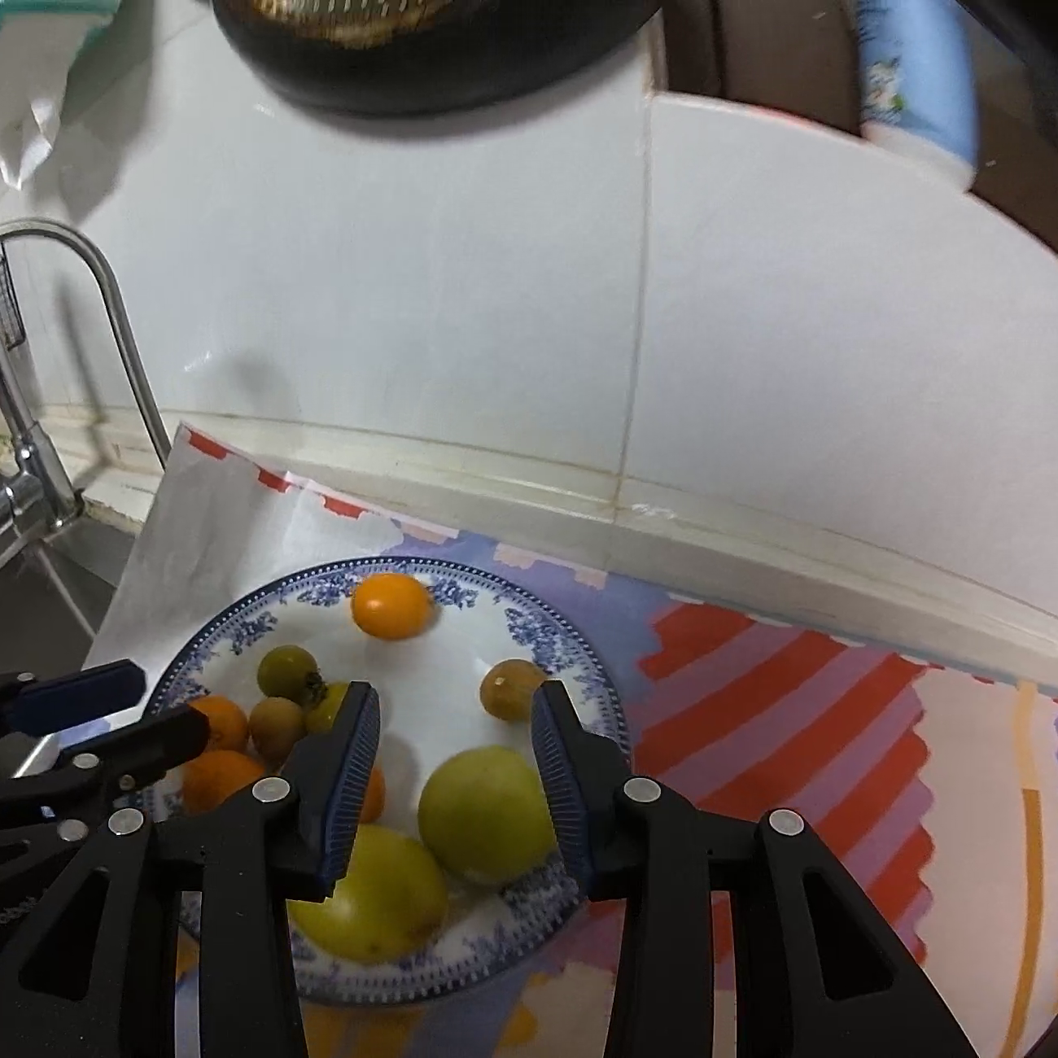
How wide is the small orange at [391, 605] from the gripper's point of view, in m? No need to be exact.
I'd estimate 0.04m.
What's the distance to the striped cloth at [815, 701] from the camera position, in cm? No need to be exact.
20cm, roughly.
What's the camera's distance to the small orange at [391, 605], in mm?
Roughly 233mm from the viewpoint.
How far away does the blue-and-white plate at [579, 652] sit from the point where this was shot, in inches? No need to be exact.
Around 9in.
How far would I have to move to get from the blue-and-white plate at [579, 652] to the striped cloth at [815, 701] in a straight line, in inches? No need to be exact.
Looks like 5in.
